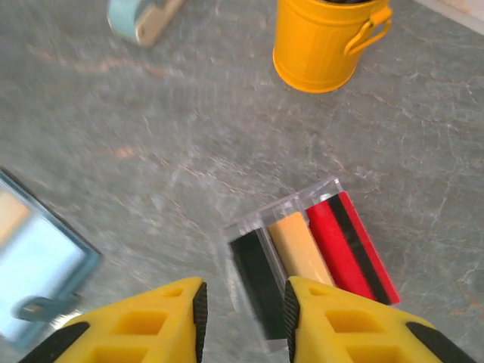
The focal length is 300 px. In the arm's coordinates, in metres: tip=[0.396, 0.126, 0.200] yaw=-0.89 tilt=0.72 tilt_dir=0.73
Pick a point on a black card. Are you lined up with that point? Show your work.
Black card: pixel (257, 283)
Going straight down, the gripper lands at: (253, 271)
Offset right in the picture ~ 0.003 m
Offset up in the picture ~ -0.009 m
Picture right, in the arm's axes = (cos(yaw), sin(yaw)) = (cos(-0.89), sin(-0.89)) = (0.629, -0.777)
Picture up, in the arm's axes = (-sin(yaw), cos(yaw)) = (0.777, 0.629)
Move = offset right * picture right + offset up * picture up = 0.003 * (0.629, -0.777) + (-0.009) * (0.777, 0.629) = (-0.005, -0.008) m
New position = tip + move = (0.396, 0.126) + (-0.005, -0.008) = (0.391, 0.118) m
Distance to move = sqrt((-0.005)**2 + (-0.008)**2) = 0.009 m
Lined up (within 0.02 m)? 0.009 < 0.02, so yes
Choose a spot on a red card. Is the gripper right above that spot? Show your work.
Red card: pixel (348, 246)
Going straight down, the gripper lands at: (253, 271)
Offset right in the picture ~ 0.071 m
Offset up in the picture ~ 0.018 m
Picture right, in the arm's axes = (cos(yaw), sin(yaw)) = (cos(-0.89), sin(-0.89)) = (0.629, -0.777)
Picture up, in the arm's axes = (-sin(yaw), cos(yaw)) = (0.777, 0.629)
Move = offset right * picture right + offset up * picture up = 0.071 * (0.629, -0.777) + 0.018 * (0.777, 0.629) = (0.059, -0.044) m
New position = tip + move = (0.396, 0.126) + (0.059, -0.044) = (0.455, 0.082) m
Distance to move = sqrt(0.059**2 + (-0.044)**2) = 0.074 m
Lined up (within 0.02 m)? 0.074 >= 0.02, so no
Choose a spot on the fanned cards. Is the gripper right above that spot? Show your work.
Fanned cards: pixel (302, 246)
Going straight down, the gripper lands at: (253, 271)
Offset right in the picture ~ 0.039 m
Offset up in the picture ~ 0.019 m
Picture right, in the arm's axes = (cos(yaw), sin(yaw)) = (cos(-0.89), sin(-0.89)) = (0.629, -0.777)
Picture up, in the arm's axes = (-sin(yaw), cos(yaw)) = (0.777, 0.629)
Move = offset right * picture right + offset up * picture up = 0.039 * (0.629, -0.777) + 0.019 * (0.777, 0.629) = (0.039, -0.018) m
New position = tip + move = (0.396, 0.126) + (0.039, -0.018) = (0.435, 0.108) m
Distance to move = sqrt(0.039**2 + (-0.018)**2) = 0.043 m
Lined up (within 0.02 m)? 0.043 >= 0.02, so no
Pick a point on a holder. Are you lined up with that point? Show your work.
Holder: pixel (38, 265)
Going straight down, the gripper lands at: (253, 271)
Offset right in the picture ~ -0.202 m
Offset up in the picture ~ 0.004 m
Picture right, in the arm's axes = (cos(yaw), sin(yaw)) = (cos(-0.89), sin(-0.89)) = (0.629, -0.777)
Picture up, in the arm's axes = (-sin(yaw), cos(yaw)) = (0.777, 0.629)
Move = offset right * picture right + offset up * picture up = -0.202 * (0.629, -0.777) + 0.004 * (0.777, 0.629) = (-0.124, 0.159) m
New position = tip + move = (0.396, 0.126) + (-0.124, 0.159) = (0.272, 0.285) m
Distance to move = sqrt((-0.124)**2 + 0.159**2) = 0.202 m
Lined up (within 0.02 m)? 0.202 >= 0.02, so no
